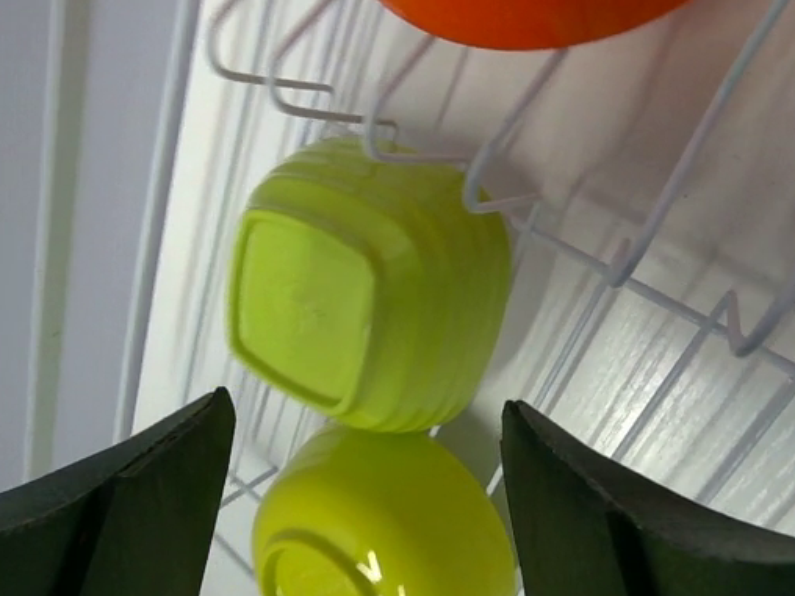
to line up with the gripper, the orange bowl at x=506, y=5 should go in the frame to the left.
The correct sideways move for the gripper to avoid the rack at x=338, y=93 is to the right.
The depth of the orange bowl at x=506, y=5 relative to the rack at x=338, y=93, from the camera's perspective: closer.
